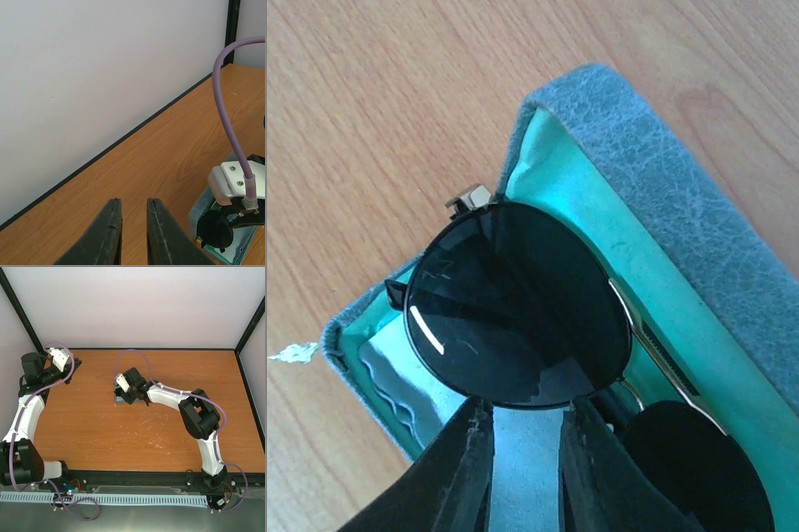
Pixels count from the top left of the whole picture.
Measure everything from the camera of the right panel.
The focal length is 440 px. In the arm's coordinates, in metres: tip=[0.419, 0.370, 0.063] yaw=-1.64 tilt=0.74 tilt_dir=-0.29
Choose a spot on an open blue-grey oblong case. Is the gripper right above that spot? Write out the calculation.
Open blue-grey oblong case: pixel (690, 211)
Spot straight below the gripper: (516, 405)
Error right in the image: about 0.021 m
Error up in the image: about 0.035 m
Image right, in the arm's axes = (cos(yaw), sin(yaw)) = (cos(-1.64), sin(-1.64)) = (-0.069, -0.998)
Image up, in the arm's axes = (-sin(yaw), cos(yaw)) = (0.998, -0.069)
Move = error right * image right + error up * image up = 0.021 * (-0.069, -0.998) + 0.035 * (0.998, -0.069) = (0.033, -0.023) m
Target = tip + move = (0.419, 0.370) + (0.033, -0.023) = (0.452, 0.347) m
Length of the move = sqrt(0.033^2 + (-0.023)^2) = 0.040 m
Lined up (within 0.02 m)? 0.040 >= 0.02, so no
